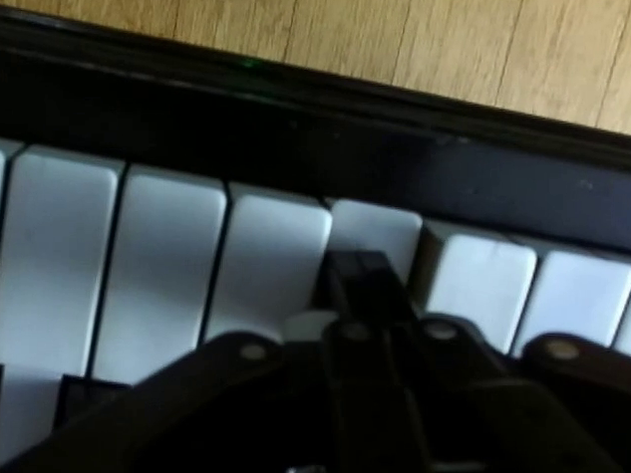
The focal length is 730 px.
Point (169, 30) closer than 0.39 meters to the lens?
no
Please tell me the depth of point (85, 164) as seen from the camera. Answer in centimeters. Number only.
14.8
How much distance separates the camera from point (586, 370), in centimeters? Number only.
12.1
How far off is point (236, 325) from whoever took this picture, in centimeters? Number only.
16.4
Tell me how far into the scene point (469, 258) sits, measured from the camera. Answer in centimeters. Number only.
17.0
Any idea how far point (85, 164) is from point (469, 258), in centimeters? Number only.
8.7
